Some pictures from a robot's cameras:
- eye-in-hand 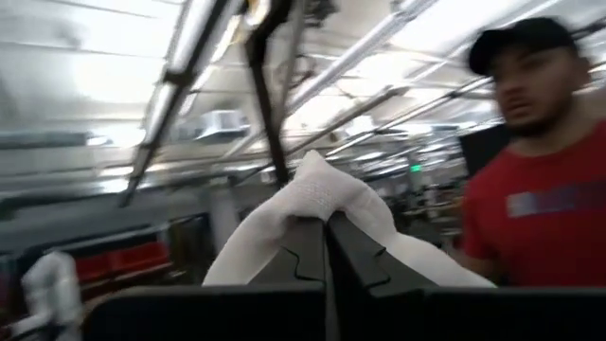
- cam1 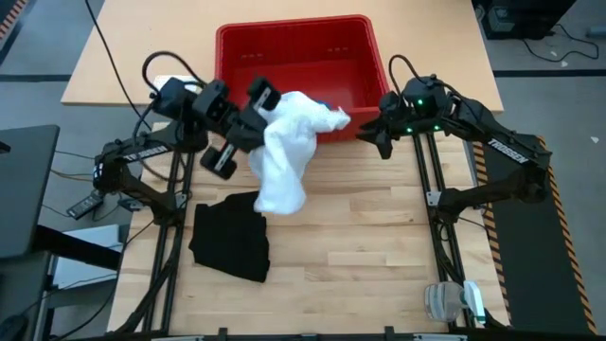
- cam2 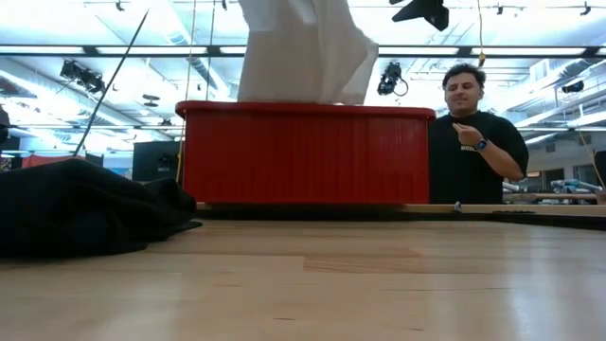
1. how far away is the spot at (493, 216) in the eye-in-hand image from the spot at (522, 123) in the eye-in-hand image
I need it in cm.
About 19 cm.
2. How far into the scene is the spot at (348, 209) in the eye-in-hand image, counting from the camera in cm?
Its depth is about 11 cm.
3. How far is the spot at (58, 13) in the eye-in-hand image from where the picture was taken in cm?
I'd estimate 217 cm.
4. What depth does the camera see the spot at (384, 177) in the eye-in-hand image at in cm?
About 441 cm.
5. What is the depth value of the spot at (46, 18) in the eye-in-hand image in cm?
About 217 cm.
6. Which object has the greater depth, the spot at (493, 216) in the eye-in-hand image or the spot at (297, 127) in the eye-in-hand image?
The spot at (297, 127) in the eye-in-hand image is deeper.
